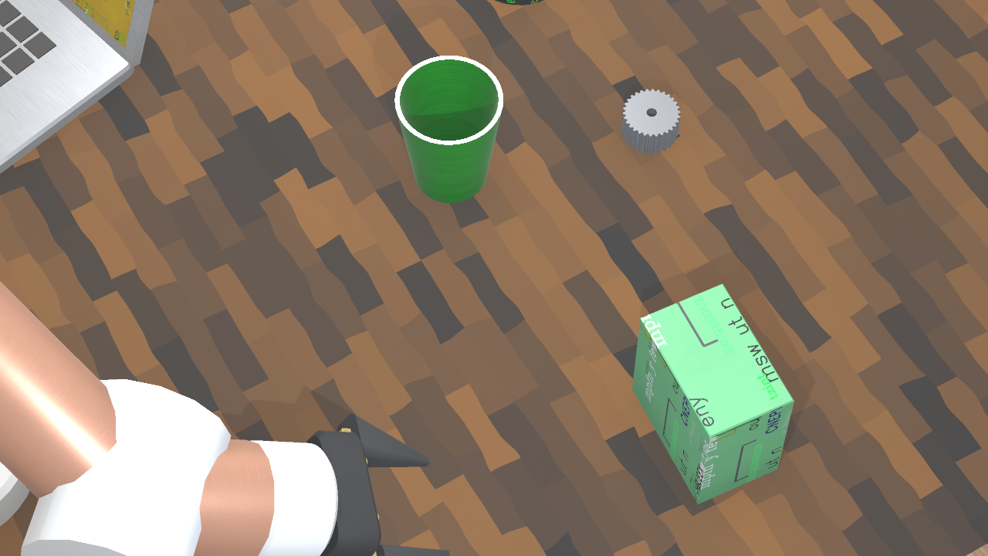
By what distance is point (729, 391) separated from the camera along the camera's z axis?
137.3 centimetres

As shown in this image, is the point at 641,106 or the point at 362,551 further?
the point at 641,106

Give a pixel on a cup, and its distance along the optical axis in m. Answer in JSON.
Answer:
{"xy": [449, 114], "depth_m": 1.545}

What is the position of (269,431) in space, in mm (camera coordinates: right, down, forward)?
(-140, 96, 1462)

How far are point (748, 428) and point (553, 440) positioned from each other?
0.142 meters

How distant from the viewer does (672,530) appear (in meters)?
1.428

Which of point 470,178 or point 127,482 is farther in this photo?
point 470,178

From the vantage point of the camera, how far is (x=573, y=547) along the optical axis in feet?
4.666

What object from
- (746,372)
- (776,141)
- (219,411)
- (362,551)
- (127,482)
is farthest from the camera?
(776,141)

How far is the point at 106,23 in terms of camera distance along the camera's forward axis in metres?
1.589

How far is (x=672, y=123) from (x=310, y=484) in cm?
42.6

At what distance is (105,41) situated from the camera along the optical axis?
62.91 inches

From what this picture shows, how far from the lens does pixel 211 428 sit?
1229 millimetres

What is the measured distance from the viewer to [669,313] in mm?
1399

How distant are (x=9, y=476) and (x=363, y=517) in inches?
10.12

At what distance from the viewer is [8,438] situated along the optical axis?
1192mm

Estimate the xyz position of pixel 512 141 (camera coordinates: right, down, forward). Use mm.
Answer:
(13, -91, 1573)

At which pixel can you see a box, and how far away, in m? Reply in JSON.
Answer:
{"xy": [711, 393], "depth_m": 1.372}

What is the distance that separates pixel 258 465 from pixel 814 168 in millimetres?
494
